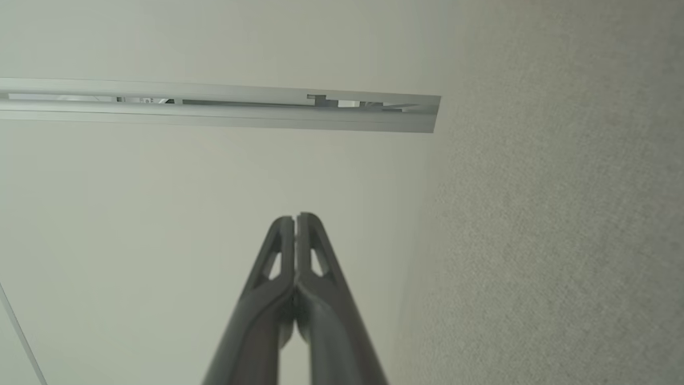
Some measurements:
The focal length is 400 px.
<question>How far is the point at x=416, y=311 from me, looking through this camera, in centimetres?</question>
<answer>44.5 centimetres</answer>
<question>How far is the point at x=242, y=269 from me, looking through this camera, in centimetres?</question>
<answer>87.7 centimetres</answer>
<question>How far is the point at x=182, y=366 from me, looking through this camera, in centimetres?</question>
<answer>99.0 centimetres</answer>
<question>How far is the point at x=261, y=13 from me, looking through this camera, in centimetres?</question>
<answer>66.8 centimetres</answer>
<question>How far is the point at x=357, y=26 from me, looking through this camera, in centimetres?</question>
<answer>69.6 centimetres</answer>
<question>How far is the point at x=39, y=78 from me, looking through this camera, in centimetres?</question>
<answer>65.6 centimetres</answer>
